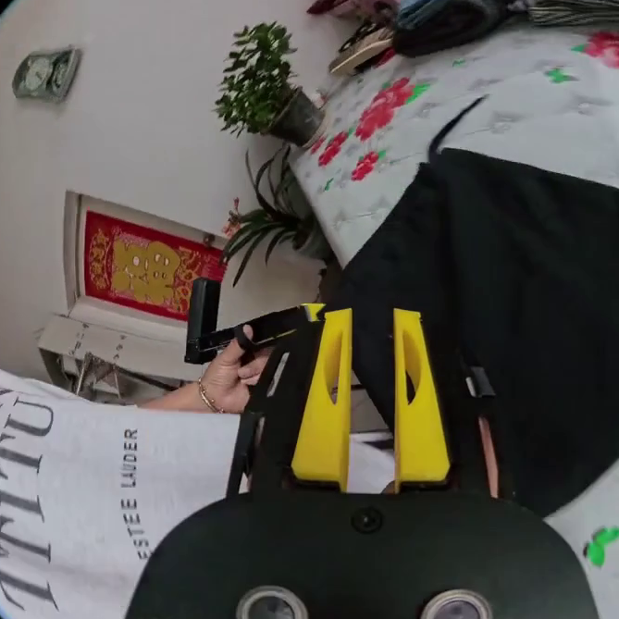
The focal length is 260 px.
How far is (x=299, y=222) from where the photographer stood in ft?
4.246

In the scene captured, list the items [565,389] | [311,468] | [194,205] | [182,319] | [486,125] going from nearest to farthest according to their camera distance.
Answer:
1. [311,468]
2. [565,389]
3. [486,125]
4. [194,205]
5. [182,319]

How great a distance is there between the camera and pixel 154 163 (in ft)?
3.458

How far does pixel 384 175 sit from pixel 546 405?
1.348ft

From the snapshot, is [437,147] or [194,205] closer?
[437,147]

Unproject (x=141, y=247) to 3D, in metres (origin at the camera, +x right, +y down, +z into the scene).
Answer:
(-1.029, -0.373, 1.407)

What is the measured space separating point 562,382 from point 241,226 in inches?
54.31

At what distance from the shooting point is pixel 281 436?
69mm

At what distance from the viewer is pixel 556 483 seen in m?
0.095

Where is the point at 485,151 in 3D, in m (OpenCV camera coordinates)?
(0.202, -0.197, 0.233)

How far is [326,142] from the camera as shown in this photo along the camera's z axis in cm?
72.1

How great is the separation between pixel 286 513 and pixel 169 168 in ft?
4.714

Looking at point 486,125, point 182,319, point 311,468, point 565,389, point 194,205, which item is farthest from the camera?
point 182,319

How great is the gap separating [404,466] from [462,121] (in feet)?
1.392

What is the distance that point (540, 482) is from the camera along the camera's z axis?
104 millimetres

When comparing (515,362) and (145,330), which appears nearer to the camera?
(515,362)

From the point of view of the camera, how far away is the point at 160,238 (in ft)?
4.655

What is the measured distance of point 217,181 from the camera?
1.151m

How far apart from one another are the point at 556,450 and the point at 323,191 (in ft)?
2.083

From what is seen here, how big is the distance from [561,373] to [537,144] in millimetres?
241

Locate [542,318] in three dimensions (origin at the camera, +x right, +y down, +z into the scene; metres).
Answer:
(0.164, 0.005, 0.136)

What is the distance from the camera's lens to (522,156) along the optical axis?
0.189 metres

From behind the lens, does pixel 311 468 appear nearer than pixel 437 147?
Yes
